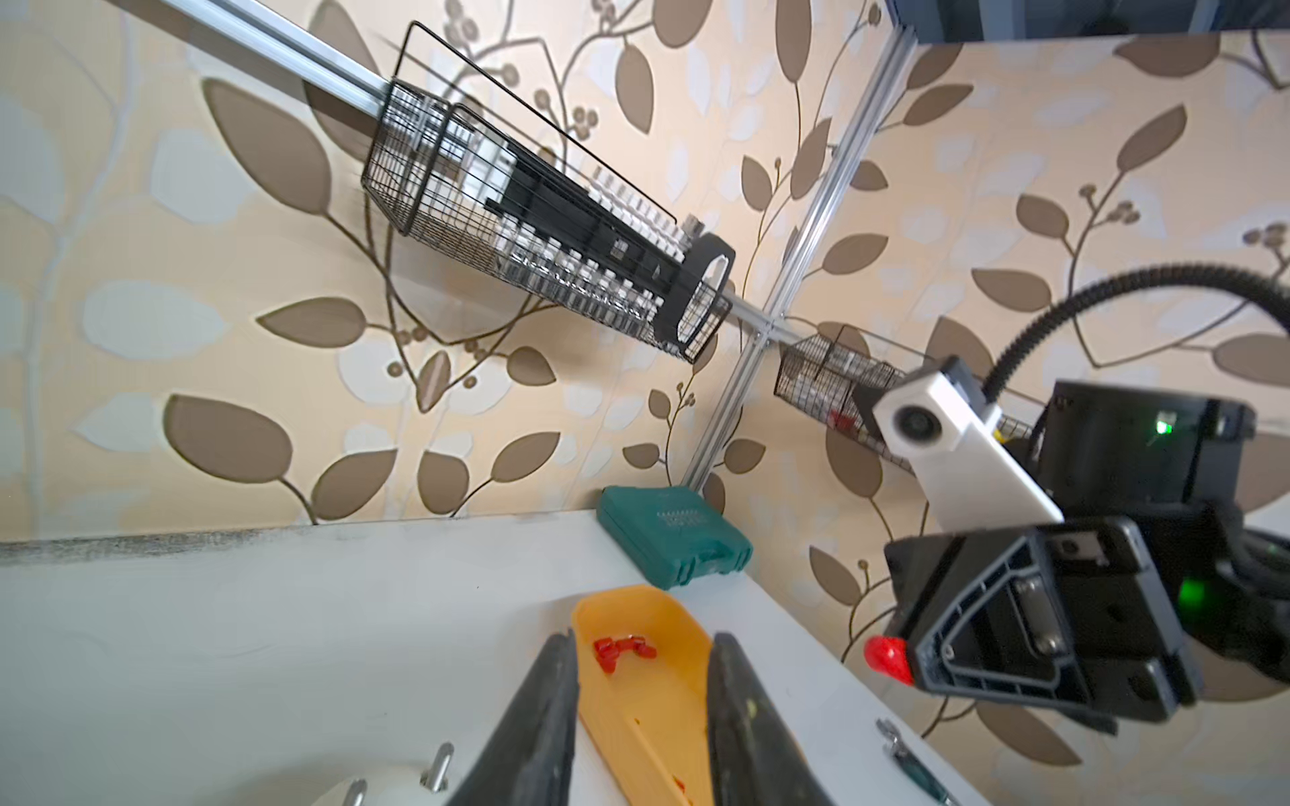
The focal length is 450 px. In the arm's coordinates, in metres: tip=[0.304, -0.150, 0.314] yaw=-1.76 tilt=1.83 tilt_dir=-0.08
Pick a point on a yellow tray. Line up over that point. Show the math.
Yellow tray: pixel (656, 717)
Spot straight below the gripper: below the image
Gap right in the image ≈ 0.135 m
Gap up in the image ≈ 0.311 m
Image right, in the arm's axes = (cos(yaw), sin(yaw)) = (cos(-1.76), sin(-1.76)) = (-0.188, -0.982)
Image up, in the arm's axes = (-sin(yaw), cos(yaw)) = (0.982, -0.188)
Move = gap right * image right + gap up * image up = 0.135 * (-0.188, -0.982) + 0.311 * (0.982, -0.188) = (0.280, -0.191) m
New position = tip + move = (0.304, -0.150) + (0.280, -0.191) = (0.584, -0.341) m
Length of the move = sqrt(0.280^2 + (-0.191)^2) = 0.339 m
Already lined up (within 0.02 m)? 0.339 >= 0.02, so no
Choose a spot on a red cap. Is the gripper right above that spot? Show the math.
Red cap: pixel (884, 650)
Spot straight below the gripper: below the image
Gap right in the image ≈ 0.108 m
Gap up in the image ≈ 0.072 m
Image right, in the arm's axes = (cos(yaw), sin(yaw)) = (cos(-1.76), sin(-1.76)) = (-0.188, -0.982)
Image up, in the arm's axes = (-sin(yaw), cos(yaw)) = (0.982, -0.188)
Move = gap right * image right + gap up * image up = 0.108 * (-0.188, -0.982) + 0.072 * (0.982, -0.188) = (0.050, -0.120) m
New position = tip + move = (0.304, -0.150) + (0.050, -0.120) = (0.354, -0.270) m
Length of the move = sqrt(0.050^2 + (-0.120)^2) = 0.130 m
Lined up (within 0.02 m)? 0.130 >= 0.02, so no
